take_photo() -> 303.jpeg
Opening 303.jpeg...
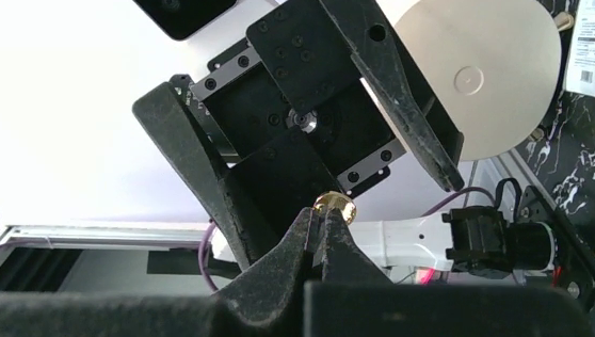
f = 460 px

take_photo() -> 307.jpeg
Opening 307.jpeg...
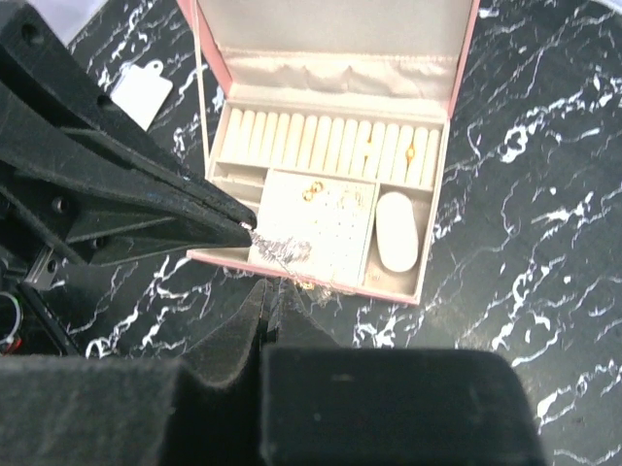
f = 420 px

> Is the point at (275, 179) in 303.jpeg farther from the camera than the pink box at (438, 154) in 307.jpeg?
no
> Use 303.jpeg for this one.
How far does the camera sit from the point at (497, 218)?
0.55 m
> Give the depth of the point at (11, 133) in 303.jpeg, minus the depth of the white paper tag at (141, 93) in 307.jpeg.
0.33 m
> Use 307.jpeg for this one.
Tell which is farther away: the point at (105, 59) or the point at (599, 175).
the point at (105, 59)
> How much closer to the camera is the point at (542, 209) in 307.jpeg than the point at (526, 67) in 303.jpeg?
0.11 m
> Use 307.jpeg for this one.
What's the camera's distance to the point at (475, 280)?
0.44 m
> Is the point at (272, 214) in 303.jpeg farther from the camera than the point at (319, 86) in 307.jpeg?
no
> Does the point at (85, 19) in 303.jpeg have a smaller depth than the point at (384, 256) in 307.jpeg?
no
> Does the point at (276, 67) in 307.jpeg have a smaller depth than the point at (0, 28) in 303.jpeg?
yes
